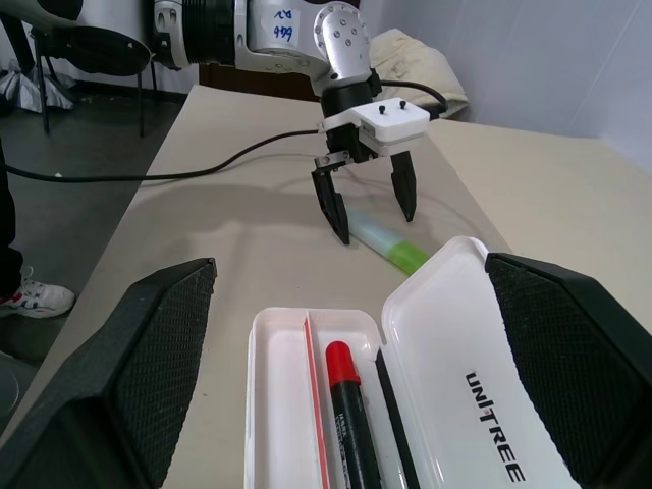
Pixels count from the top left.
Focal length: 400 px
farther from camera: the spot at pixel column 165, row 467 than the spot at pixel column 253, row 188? no
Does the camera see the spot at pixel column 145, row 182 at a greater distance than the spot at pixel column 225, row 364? yes
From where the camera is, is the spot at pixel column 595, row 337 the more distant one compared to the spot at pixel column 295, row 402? no
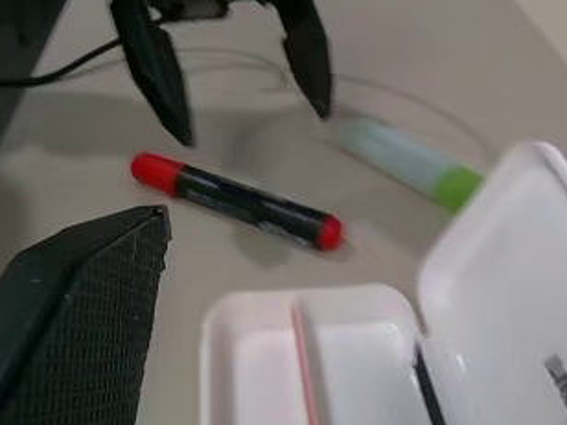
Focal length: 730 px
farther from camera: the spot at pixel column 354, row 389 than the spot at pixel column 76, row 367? yes
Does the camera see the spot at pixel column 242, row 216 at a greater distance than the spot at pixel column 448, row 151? no
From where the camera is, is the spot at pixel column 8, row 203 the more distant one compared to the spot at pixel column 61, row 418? yes
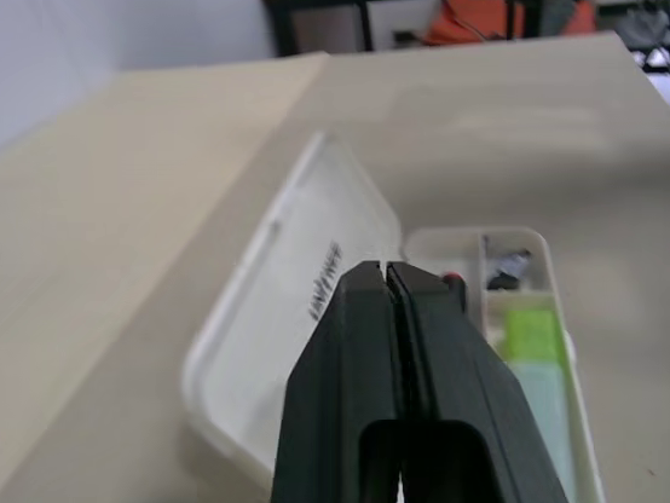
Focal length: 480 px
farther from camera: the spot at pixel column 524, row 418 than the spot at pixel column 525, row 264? no
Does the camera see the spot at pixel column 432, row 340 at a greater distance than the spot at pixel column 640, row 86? no
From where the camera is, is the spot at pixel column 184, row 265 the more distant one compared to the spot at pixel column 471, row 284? yes
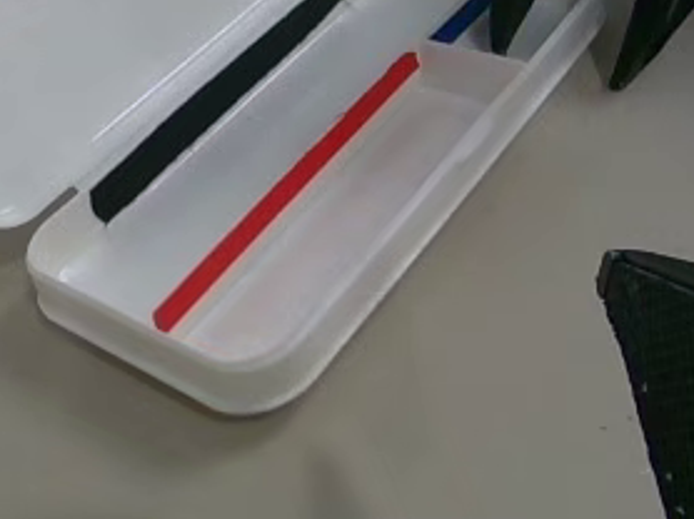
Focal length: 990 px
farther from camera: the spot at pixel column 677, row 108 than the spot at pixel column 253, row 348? yes
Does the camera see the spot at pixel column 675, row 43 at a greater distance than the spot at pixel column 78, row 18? yes
